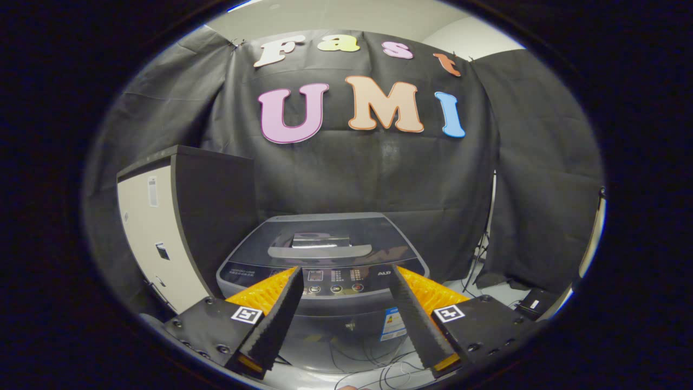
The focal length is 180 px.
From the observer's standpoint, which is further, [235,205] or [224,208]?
[235,205]

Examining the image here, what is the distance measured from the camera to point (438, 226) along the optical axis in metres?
0.78

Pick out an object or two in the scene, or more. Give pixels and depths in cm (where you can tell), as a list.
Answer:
- tall cabinet (179, 216)
- control panel (335, 278): 25.5 cm
- small dark box (533, 303)
- grey top-loading washing machine (325, 259): 31.1 cm
- stand pole (490, 227): 84.8 cm

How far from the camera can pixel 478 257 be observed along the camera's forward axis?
901 millimetres

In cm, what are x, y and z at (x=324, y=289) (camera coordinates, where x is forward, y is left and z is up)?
(22.9, 3.8, -14.6)

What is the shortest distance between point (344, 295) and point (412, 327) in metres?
0.17

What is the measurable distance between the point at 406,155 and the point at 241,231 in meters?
0.68

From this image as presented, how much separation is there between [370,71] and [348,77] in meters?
0.13

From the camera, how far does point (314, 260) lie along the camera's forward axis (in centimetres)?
31.0

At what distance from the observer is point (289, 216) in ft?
1.82

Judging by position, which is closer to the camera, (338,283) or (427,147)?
(338,283)

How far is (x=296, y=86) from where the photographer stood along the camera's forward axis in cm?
59.3

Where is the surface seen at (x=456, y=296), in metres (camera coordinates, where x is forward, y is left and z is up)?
(0.081, -0.066, -0.068)

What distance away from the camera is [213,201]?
0.923 feet

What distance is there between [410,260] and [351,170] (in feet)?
1.62

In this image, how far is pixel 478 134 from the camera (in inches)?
28.22

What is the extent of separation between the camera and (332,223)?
0.49m

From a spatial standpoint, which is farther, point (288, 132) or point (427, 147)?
point (427, 147)
